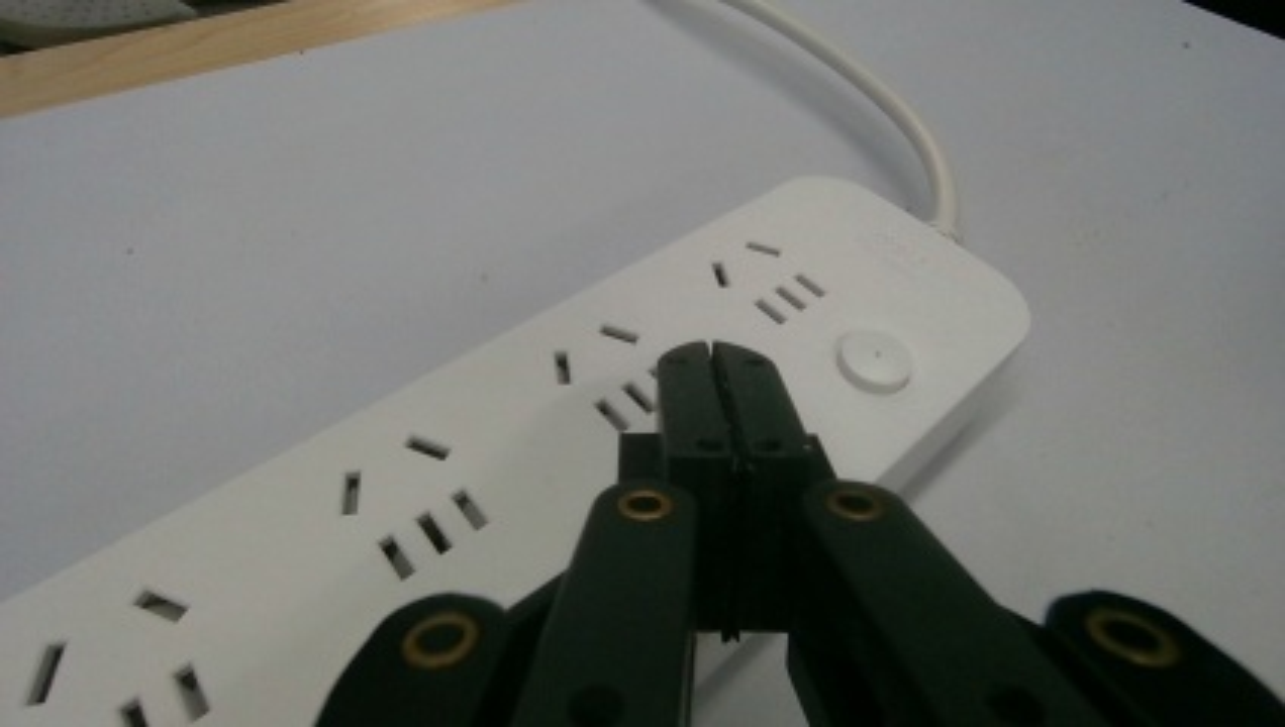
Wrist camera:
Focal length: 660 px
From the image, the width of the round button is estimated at 1.5 centimeters.
